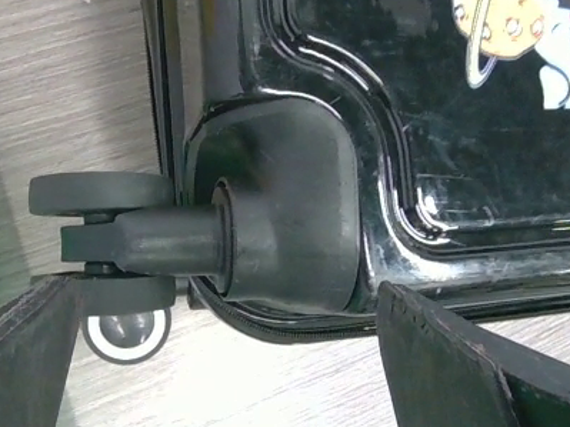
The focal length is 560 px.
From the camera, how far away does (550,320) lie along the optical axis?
1.549 feet

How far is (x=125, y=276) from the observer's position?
188mm

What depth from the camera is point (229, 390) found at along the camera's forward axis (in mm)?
392

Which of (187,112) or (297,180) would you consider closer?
(297,180)

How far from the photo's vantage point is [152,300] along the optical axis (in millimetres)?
192

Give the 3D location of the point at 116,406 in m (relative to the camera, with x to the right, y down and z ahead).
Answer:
(-0.114, 0.131, 0.370)

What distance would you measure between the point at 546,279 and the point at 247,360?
23.9 centimetres

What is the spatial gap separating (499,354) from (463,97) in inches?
5.00

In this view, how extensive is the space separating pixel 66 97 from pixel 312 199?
0.265 meters

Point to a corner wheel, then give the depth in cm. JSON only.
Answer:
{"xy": [102, 192], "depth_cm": 18.6}

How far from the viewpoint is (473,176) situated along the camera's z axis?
199mm

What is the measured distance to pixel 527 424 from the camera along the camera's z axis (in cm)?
7.6

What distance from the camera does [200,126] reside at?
0.679 ft

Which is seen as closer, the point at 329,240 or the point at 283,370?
the point at 329,240

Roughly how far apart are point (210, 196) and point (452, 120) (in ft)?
0.300

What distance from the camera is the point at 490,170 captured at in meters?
0.202

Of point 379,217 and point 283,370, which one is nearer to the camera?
point 379,217

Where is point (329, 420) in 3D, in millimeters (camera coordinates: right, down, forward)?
(32, 152, 411)
